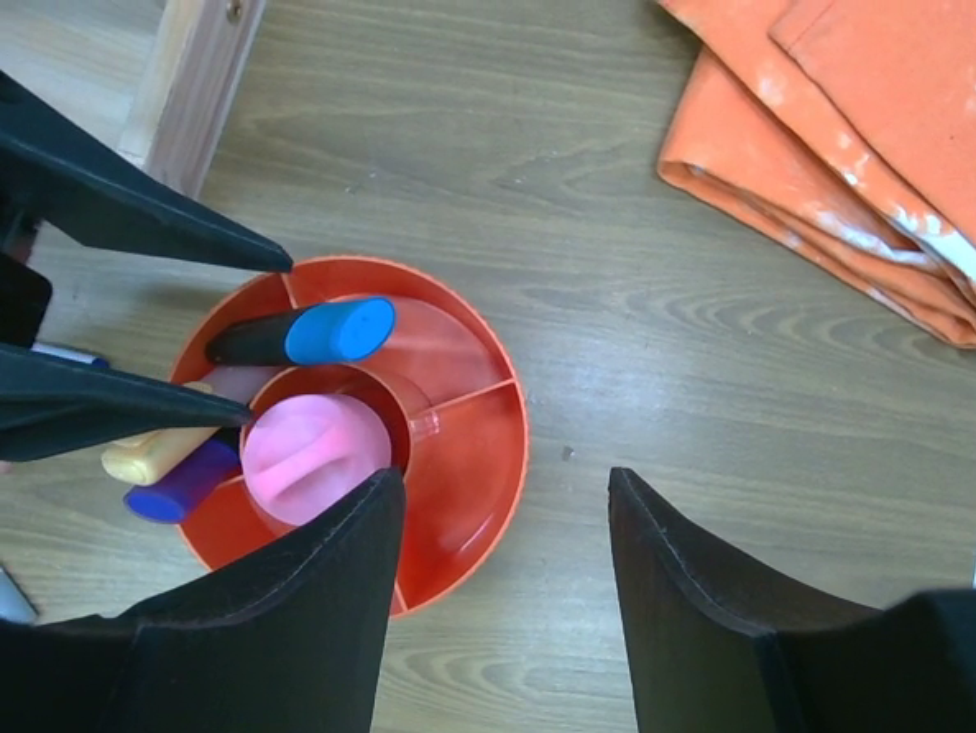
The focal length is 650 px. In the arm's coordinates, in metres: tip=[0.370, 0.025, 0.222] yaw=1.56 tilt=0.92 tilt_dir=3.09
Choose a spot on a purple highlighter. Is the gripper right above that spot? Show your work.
Purple highlighter: at (170, 500)
Where the gripper would land: (503, 457)
Error right in the picture ≈ -0.120 m
Error up in the picture ≈ -0.012 m
Picture right, in the arm's axes = (cos(yaw), sin(yaw)) = (cos(1.56), sin(1.56)) = (0.011, 1.000)
Picture up, in the arm's axes = (-sin(yaw), cos(yaw)) = (-1.000, 0.011)
Move = error right × picture right + error up × picture up = -0.120 × (0.011, 1.000) + (-0.012) × (-1.000, 0.011) = (0.011, -0.120) m
New position = tip + move = (0.370, 0.025) + (0.011, -0.120) = (0.381, -0.095) m
Length of the move = √(0.011² + (-0.120)²) = 0.121 m
Lined up (within 0.02 m)? 0.121 ≥ 0.02, so no
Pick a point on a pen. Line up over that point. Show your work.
Pen: at (334, 332)
Where the gripper would land: (503, 457)
Error right in the picture ≈ -0.052 m
Error up in the picture ≈ 0.043 m
Picture right, in the arm's axes = (cos(yaw), sin(yaw)) = (cos(1.56), sin(1.56)) = (0.011, 1.000)
Picture up, in the arm's axes = (-sin(yaw), cos(yaw)) = (-1.000, 0.011)
Move = error right × picture right + error up × picture up = -0.052 × (0.011, 1.000) + 0.043 × (-1.000, 0.011) = (-0.044, -0.052) m
New position = tip + move = (0.370, 0.025) + (-0.044, -0.052) = (0.326, -0.027) m
Length of the move = √((-0.044)² + (-0.052)²) = 0.068 m
Already lined up (within 0.02 m)? 0.068 ≥ 0.02, so no
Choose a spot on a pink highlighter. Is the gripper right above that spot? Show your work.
Pink highlighter: at (316, 444)
Where the gripper would land: (503, 457)
Error right in the picture ≈ -0.056 m
Error up in the picture ≈ 0.008 m
Picture right, in the arm's axes = (cos(yaw), sin(yaw)) = (cos(1.56), sin(1.56)) = (0.011, 1.000)
Picture up, in the arm's axes = (-sin(yaw), cos(yaw)) = (-1.000, 0.011)
Move = error right × picture right + error up × picture up = -0.056 × (0.011, 1.000) + 0.008 × (-1.000, 0.011) = (-0.009, -0.056) m
New position = tip + move = (0.370, 0.025) + (-0.009, -0.056) = (0.361, -0.031) m
Length of the move = √((-0.009)² + (-0.056)²) = 0.057 m
Lined up (within 0.02 m)? 0.057 ≥ 0.02, so no
